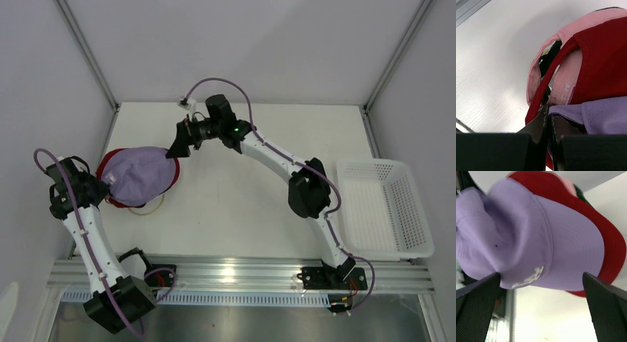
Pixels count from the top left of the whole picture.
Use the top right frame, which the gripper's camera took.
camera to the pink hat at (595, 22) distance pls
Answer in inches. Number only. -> 6.5
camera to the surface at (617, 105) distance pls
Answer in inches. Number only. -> 4.9
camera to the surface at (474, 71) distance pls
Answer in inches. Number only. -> 11.7
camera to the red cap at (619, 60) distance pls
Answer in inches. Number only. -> 5.7
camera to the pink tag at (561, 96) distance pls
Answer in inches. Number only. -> 5.9
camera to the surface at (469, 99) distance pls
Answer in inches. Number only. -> 11.9
